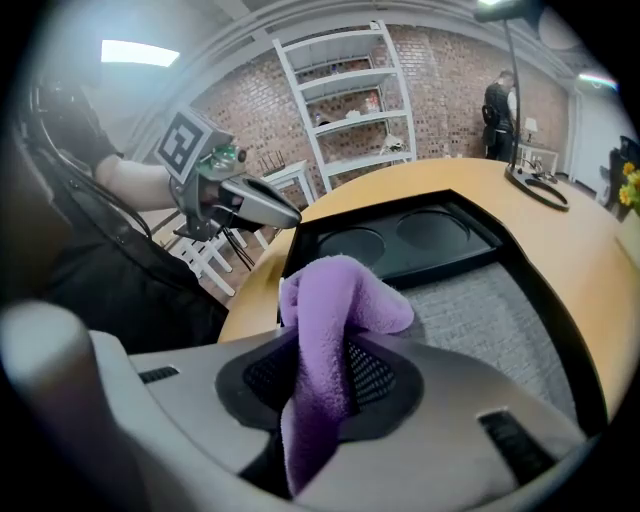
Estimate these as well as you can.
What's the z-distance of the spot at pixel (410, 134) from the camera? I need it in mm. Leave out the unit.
1124
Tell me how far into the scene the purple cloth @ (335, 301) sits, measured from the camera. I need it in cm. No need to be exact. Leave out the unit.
9
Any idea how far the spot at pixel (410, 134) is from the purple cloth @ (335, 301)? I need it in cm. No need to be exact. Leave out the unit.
179
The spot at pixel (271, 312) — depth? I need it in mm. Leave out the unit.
163
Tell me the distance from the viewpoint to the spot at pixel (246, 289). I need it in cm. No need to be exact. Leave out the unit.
21
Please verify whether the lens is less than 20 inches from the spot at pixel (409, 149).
No.
